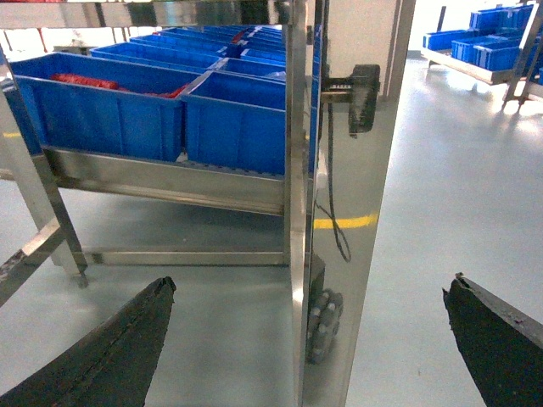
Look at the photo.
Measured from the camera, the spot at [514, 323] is 8 cm away.
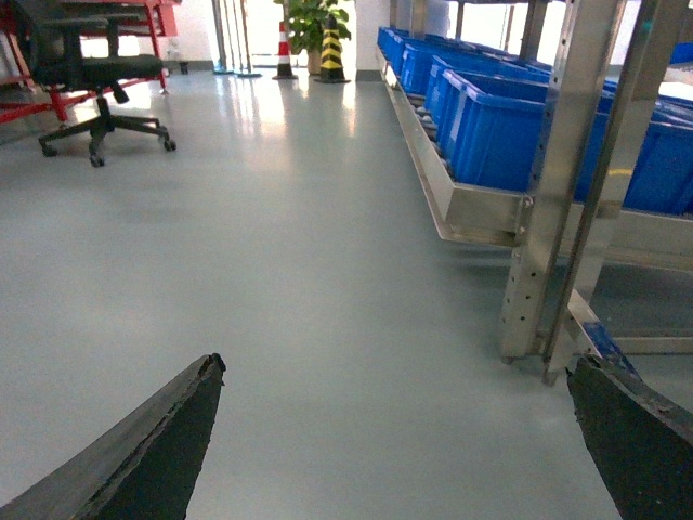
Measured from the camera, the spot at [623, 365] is 63 cm away.
